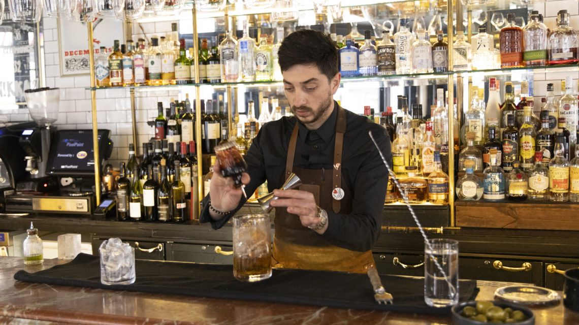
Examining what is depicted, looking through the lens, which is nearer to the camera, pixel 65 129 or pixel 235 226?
pixel 235 226

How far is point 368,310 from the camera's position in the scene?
167 cm

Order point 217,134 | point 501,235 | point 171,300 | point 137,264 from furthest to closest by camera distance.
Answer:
point 217,134, point 501,235, point 137,264, point 171,300

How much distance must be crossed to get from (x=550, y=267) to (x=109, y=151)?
9.70 ft

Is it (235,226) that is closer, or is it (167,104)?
(235,226)

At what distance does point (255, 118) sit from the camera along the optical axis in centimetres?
411

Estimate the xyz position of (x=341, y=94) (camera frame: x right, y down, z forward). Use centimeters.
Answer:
(35, -45, 391)

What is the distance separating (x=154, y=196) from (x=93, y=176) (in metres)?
0.65

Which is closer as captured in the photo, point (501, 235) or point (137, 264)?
point (137, 264)

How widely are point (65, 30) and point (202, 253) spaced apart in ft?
7.20

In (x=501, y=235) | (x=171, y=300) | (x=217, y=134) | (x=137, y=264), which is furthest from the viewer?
(x=217, y=134)

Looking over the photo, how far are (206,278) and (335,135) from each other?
2.82ft

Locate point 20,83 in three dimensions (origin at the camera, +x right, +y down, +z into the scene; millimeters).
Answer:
(-2180, -640, 4766)

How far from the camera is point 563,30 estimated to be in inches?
125

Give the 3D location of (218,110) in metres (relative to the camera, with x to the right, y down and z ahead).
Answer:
(-0.49, -0.36, 4.07)

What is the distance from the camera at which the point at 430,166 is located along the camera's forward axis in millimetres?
3416

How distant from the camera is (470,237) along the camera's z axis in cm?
315

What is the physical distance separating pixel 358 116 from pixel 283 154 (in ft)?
1.21

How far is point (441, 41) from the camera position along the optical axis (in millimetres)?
3391

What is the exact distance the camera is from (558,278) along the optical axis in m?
3.02

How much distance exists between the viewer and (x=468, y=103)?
3.64 meters

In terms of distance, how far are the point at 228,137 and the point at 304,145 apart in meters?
1.52

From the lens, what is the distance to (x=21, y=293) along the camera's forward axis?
195 centimetres
